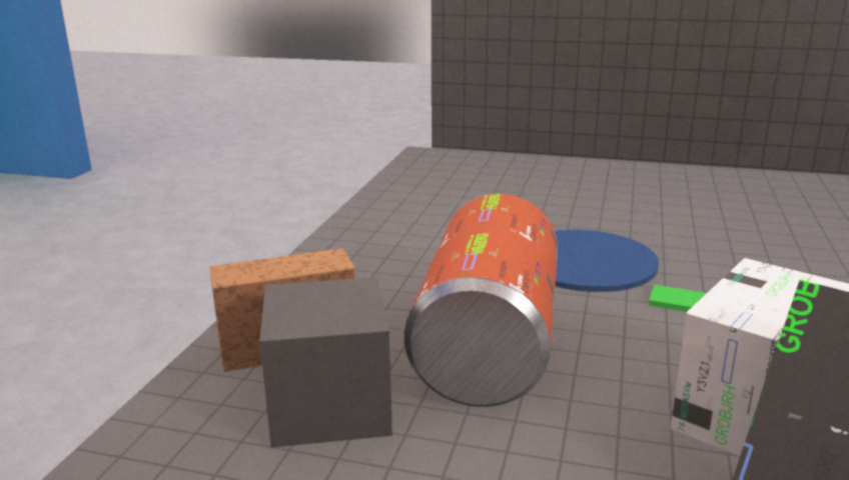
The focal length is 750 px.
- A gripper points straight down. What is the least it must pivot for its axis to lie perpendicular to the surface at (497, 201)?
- approx. 2 deg
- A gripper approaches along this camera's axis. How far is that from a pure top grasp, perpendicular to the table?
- approx. 68 deg
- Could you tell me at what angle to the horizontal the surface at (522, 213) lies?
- approx. 23 deg
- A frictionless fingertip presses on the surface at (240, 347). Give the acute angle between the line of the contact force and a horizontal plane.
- approx. 0 deg
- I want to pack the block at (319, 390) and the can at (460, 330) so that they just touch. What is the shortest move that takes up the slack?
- approx. 1cm
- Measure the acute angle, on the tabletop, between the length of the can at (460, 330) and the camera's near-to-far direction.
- approx. 11 deg
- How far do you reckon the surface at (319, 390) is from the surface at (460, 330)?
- approx. 7cm
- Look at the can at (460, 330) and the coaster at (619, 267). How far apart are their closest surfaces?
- approx. 2cm
